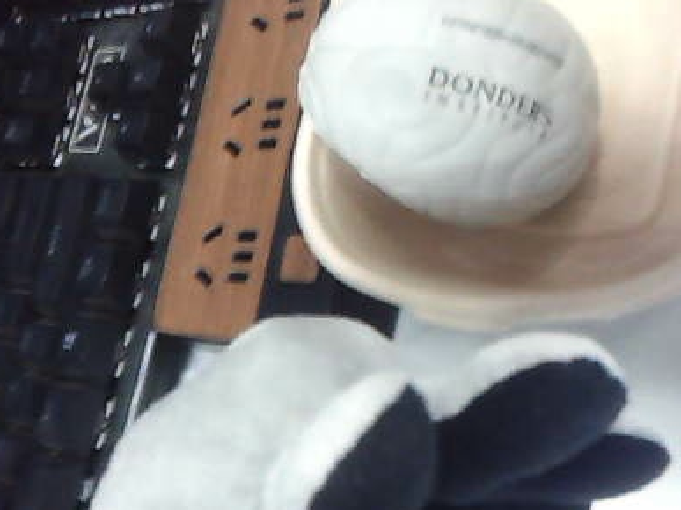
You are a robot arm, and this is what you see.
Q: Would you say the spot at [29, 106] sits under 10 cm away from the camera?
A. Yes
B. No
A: B
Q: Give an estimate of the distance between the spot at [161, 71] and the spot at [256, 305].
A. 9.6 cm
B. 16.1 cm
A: A
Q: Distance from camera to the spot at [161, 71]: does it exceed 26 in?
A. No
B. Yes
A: A
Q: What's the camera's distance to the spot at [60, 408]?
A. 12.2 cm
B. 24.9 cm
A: B
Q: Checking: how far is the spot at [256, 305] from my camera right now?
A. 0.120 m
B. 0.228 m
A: B
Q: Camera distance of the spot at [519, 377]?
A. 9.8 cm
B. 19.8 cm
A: A
